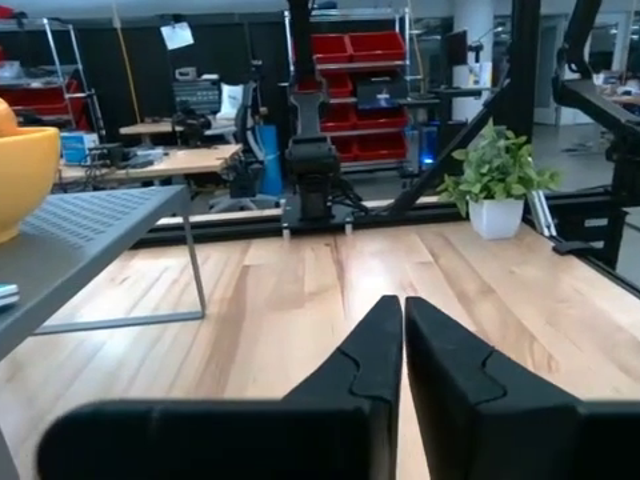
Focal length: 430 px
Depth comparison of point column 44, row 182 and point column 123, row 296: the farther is point column 123, row 296.
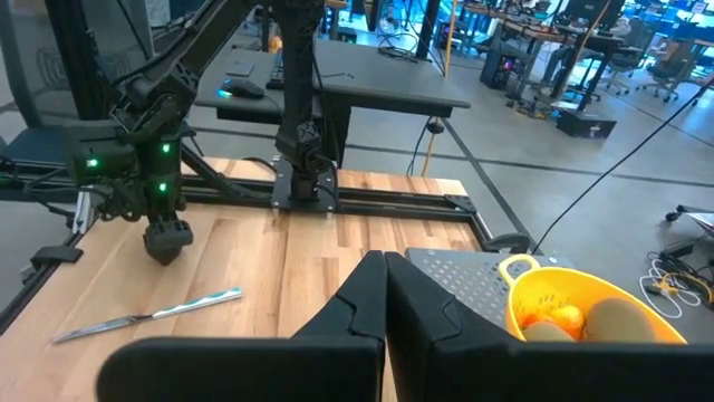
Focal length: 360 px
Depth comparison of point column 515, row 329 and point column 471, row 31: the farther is point column 471, row 31.
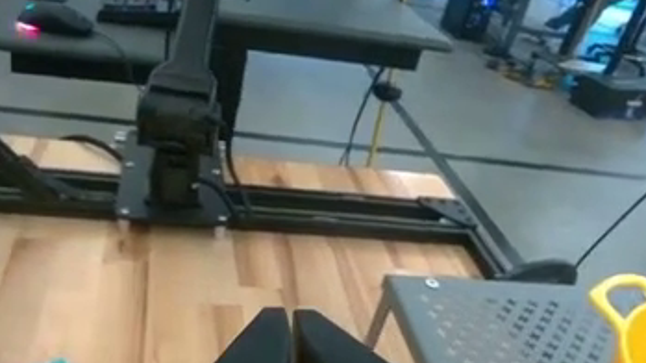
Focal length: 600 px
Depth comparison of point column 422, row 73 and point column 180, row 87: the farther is point column 422, row 73.
